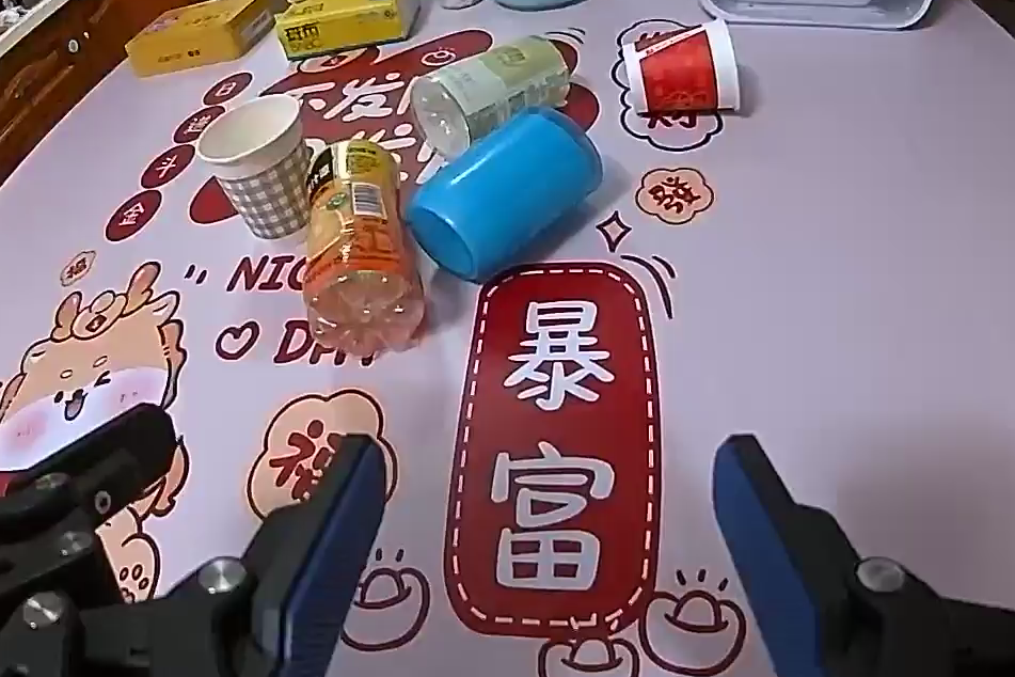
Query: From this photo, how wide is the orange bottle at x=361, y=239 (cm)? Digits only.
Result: 5.6
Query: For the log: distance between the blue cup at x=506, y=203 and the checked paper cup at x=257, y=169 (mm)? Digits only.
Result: 155
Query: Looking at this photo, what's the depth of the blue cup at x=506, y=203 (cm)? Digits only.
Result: 35.2
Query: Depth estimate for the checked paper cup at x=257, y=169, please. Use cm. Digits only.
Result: 36.3
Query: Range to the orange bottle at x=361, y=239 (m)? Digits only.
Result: 0.321
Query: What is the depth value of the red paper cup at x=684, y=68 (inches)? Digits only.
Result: 17.2
